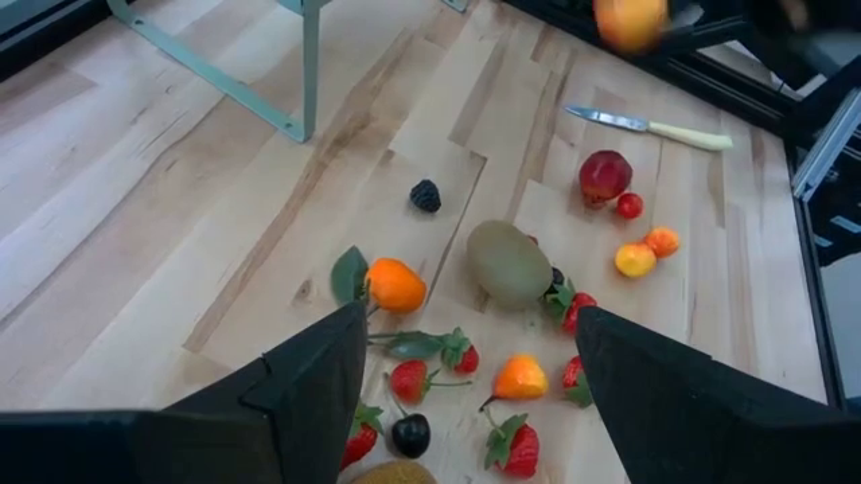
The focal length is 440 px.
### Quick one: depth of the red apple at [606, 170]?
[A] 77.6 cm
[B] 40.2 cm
[B]

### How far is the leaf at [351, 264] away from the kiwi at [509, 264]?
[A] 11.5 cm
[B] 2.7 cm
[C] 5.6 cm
[A]

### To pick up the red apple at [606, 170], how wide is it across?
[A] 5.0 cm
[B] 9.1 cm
[A]

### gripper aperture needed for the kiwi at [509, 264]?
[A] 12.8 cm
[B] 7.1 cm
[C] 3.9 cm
[B]

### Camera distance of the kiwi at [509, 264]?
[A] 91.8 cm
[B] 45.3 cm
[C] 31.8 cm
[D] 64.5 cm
[C]

